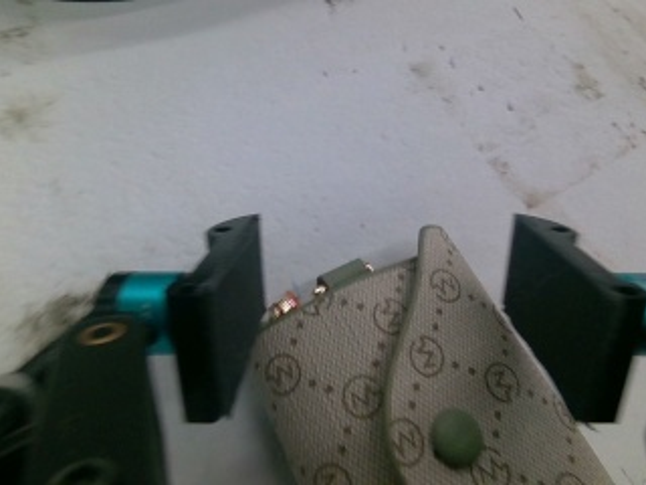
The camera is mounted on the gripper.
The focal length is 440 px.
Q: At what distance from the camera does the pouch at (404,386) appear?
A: 9.9 cm
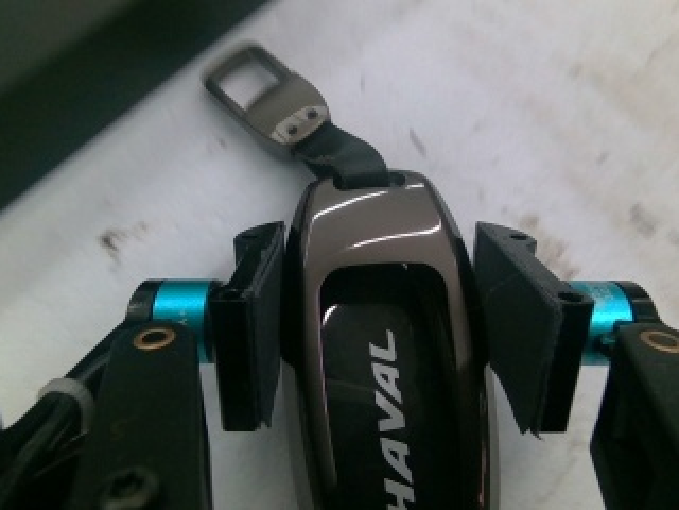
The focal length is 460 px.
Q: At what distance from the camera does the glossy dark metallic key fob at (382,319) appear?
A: 9.2 cm
